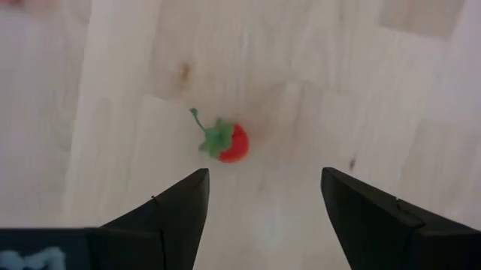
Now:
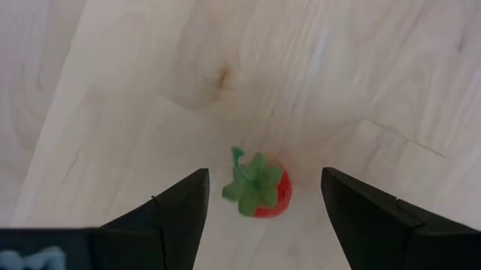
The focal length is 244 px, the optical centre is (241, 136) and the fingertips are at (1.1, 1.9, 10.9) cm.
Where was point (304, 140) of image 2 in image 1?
[250, 105]
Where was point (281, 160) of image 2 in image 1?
[237, 122]
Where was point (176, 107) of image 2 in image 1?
[158, 100]
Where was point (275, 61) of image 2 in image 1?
[217, 54]
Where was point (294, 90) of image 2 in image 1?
[235, 70]
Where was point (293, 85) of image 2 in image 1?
[234, 67]
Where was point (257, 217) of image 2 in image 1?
[225, 161]
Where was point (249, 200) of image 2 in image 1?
[216, 148]
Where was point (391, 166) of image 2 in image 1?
[315, 110]
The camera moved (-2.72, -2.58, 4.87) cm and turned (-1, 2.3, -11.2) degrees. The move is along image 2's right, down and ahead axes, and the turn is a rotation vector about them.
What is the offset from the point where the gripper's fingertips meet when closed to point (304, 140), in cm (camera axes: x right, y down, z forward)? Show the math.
Match in image 1: (250, 105)
Lens distortion: small
Corrected for the turn = (250, 105) rotated by (1, -2.3, 11.2) degrees = (247, 102)
Shift in x = 247 - 304 = -57 px
Pixels from centre = 247 - 241 = 6 px
Depth = (focal length * move right - pixels from centre * move ahead) / shift = (244 * (-2.72) - 6 * 4.87) / (-57) = (-663.68 - 29.22) / (-57) = -692.9 / (-57) = 12.2 cm
Right of the camera = (x - centre x) * depth / focal length = (304 - 241) * 12.2 / 244 = 3.1 cm
Down from the camera = (y - centre y) * depth / focal length = (140 - 136) * 12.2 / 244 = 0.2 cm
From the fingertips = (right, down, depth) - fingertips = (3.1, 0.2, 12.2) - (1.1, 1.9, 10.9) = (2.0, -1.7, 1.3) cm
Between the fingers? no
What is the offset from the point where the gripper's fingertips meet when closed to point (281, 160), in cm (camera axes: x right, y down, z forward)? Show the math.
Match in image 1: (237, 122)
Lens distortion: small
Corrected for the turn = (237, 122) rotated by (1, -2.3, 11.2) degrees = (230, 116)
Shift in x = 230 - 281 = -51 px
Pixels from centre = 230 - 241 = -11 px
Depth = (focal length * move right - pixels from centre * move ahead) / shift = (244 * (-2.72) - (-11) * 4.87) / (-51) = (-663.68 - (-53.57)) / (-51) = -610.11 / (-51) = 12.0 cm
Right of the camera = (x - centre x) * depth / focal length = (281 - 241) * 12.0 / 244 = 2.0 cm
Down from the camera = (y - centre y) * depth / focal length = (160 - 136) * 12.0 / 244 = 1.2 cm
From the fingertips = (right, down, depth) - fingertips = (2.0, 1.2, 12.0) - (1.1, 1.9, 10.9) = (0.9, -0.7, 1.1) cm
Between the fingers? maybe
